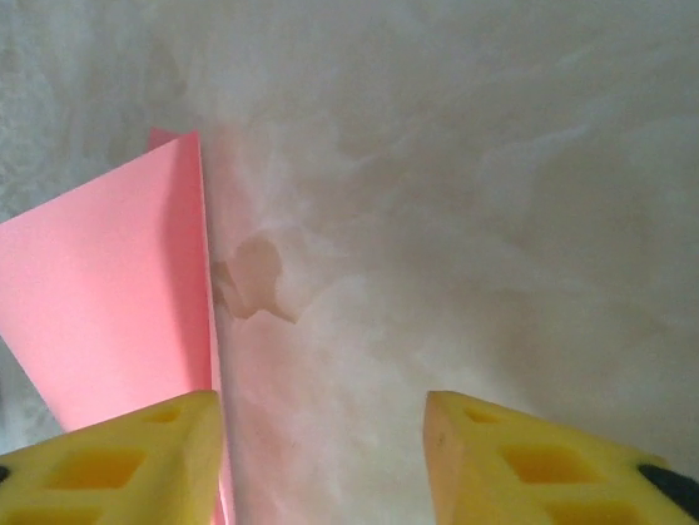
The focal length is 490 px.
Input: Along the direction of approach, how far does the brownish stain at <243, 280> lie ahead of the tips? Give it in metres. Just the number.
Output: 0.074
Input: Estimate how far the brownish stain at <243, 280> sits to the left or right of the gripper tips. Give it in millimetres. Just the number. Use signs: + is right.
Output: -26
